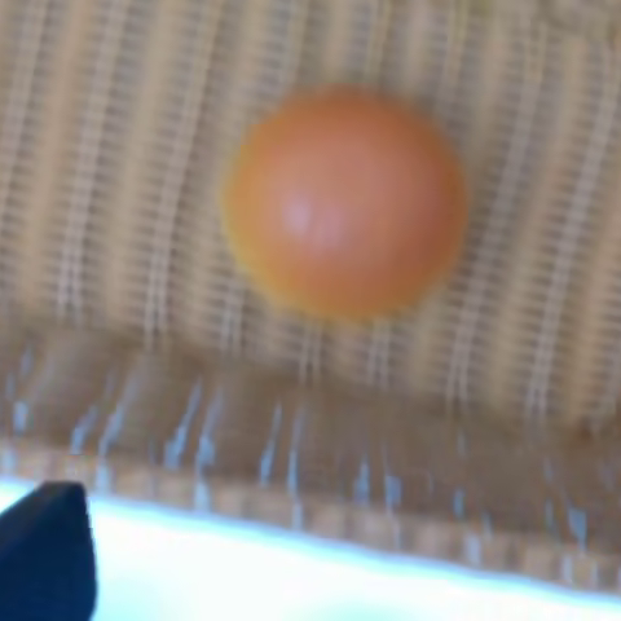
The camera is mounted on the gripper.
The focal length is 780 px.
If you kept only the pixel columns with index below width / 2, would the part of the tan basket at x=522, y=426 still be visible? No
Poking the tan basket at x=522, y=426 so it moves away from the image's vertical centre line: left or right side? Left
